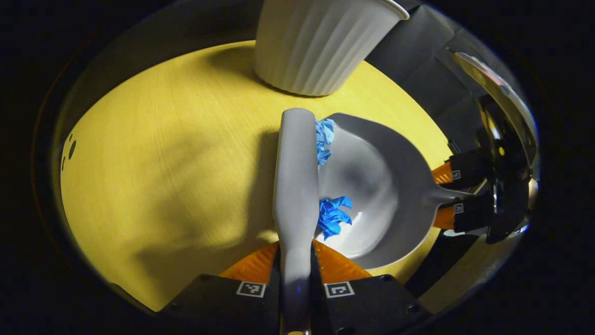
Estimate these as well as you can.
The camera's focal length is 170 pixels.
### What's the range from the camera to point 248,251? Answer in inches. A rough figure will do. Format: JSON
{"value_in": 6}

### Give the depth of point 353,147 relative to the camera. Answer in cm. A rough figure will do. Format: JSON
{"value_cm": 22}

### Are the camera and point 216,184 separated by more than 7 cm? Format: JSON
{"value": true}

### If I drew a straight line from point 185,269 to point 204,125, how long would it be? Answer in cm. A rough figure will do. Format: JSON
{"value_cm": 20}

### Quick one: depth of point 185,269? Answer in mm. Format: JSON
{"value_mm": 115}

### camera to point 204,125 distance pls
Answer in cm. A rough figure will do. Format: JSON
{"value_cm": 18}

